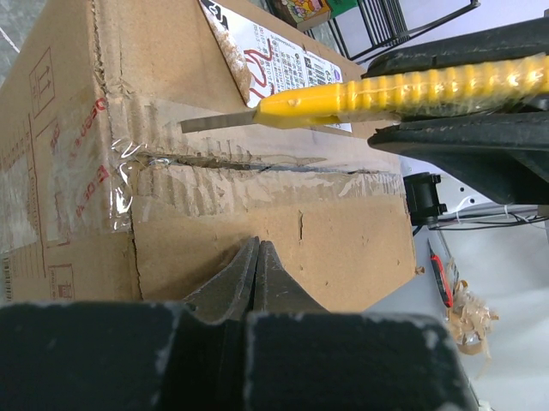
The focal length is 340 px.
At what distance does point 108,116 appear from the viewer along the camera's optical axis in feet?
0.362

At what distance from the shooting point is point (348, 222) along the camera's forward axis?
0.706 feet

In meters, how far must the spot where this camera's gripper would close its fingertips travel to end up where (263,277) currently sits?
0.051

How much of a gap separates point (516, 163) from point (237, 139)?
10.9 centimetres

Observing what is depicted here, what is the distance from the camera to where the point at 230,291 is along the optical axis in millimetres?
88

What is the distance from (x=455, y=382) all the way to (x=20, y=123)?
20.3 cm

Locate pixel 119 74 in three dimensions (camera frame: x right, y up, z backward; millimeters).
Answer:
(-53, 46, -114)

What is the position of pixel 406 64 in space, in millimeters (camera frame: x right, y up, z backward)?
(35, 37, -87)

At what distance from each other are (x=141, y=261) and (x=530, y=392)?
48.65 inches

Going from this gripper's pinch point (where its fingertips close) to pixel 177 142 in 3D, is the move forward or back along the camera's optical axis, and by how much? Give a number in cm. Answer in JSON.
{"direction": "back", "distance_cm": 2.2}

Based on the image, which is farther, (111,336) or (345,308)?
(345,308)

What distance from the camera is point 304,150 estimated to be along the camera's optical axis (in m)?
0.191

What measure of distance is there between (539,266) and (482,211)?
1.049ft

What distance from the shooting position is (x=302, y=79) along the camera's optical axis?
0.205 meters

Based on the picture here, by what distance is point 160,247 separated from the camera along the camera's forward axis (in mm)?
117

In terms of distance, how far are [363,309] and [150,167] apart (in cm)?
16.0

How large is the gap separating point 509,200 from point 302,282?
9.7 centimetres

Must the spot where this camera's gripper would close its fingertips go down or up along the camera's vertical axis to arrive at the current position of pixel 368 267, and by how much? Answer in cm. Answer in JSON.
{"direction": "down", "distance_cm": 2.3}

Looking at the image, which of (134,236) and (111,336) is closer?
(111,336)

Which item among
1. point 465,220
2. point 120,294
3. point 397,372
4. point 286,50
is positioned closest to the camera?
point 397,372

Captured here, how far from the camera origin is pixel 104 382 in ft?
0.097

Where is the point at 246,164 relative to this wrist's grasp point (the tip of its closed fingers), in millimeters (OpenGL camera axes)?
(-6, 37, -6)

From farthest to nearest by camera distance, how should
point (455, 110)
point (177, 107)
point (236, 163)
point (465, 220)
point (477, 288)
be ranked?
point (477, 288) > point (465, 220) > point (236, 163) > point (177, 107) > point (455, 110)

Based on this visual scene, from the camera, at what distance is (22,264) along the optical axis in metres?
0.172

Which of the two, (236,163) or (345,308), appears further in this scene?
(345,308)

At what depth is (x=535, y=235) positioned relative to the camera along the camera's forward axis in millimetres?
930

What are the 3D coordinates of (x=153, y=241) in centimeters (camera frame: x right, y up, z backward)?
(-4.1, -1.1, -11.5)
